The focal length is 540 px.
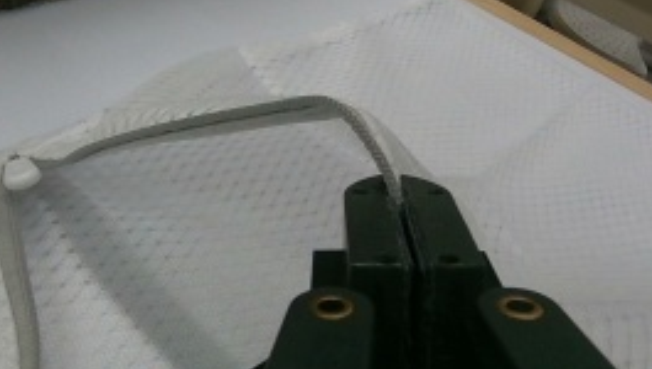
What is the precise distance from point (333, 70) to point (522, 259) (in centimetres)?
14.0

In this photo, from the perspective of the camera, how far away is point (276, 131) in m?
0.240

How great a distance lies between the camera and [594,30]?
1636mm

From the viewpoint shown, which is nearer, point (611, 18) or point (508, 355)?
point (508, 355)

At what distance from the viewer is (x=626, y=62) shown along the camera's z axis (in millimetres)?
1604

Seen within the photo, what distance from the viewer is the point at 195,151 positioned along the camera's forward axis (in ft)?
0.723

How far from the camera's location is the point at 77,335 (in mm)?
159

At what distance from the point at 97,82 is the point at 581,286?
8.91 inches

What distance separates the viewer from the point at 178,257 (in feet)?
0.606

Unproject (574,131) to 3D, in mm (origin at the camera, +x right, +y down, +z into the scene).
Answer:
(141, -30, 298)

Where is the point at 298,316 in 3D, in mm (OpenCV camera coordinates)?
(-3, 17, 69)

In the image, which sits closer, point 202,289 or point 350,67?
point 202,289

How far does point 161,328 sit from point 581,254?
173 mm

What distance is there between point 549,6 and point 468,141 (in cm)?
167.0

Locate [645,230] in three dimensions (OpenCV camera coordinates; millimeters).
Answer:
(152, 22, 248)

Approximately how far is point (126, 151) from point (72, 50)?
3.05 inches

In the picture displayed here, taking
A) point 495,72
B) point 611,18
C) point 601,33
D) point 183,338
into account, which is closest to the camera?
point 183,338

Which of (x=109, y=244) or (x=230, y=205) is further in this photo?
(x=230, y=205)

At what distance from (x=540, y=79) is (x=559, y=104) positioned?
25 millimetres

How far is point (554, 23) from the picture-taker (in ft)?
5.539

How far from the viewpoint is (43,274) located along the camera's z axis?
0.171 metres

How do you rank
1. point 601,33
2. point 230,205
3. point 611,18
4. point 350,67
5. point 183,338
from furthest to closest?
point 601,33 > point 611,18 > point 350,67 > point 230,205 > point 183,338

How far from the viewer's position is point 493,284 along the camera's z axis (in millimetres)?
79
